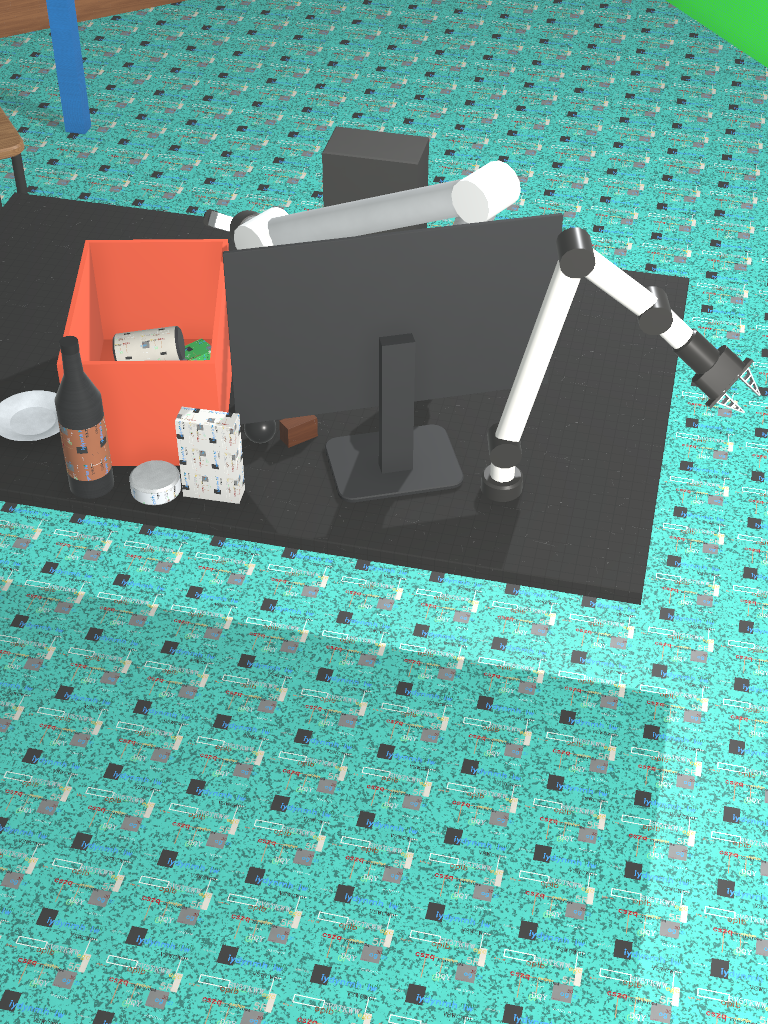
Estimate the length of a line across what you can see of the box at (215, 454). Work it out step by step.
True size ~ 10.7 cm
Opposite edges: (179, 457), (241, 453)
Apparent size = sqrt((241 - 179)**2 + (457 - 453)**2) = 62 px
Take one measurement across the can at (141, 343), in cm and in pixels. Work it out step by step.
True size ~ 13.1 cm
Opposite edges: (112, 343), (184, 343)
Apparent size = 184 - 112 = 72 px
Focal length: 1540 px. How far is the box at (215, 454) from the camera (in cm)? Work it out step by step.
Distance from the camera = focal length * true size / apparent size = 1540 * 10.7 / 62 = 265.8 cm
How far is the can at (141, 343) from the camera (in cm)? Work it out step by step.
Distance from the camera = focal length * true size / apparent size = 1540 * 13.1 / 72 = 280.2 cm
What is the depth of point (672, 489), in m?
3.79
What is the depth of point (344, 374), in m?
2.54
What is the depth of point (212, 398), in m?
2.60
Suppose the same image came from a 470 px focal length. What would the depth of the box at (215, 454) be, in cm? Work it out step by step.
Distance from the camera = focal length * true size / apparent size = 470 * 10.7 / 62 = 81.1 cm
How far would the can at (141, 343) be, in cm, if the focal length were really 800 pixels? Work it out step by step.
Distance from the camera = focal length * true size / apparent size = 800 * 13.1 / 72 = 145.6 cm
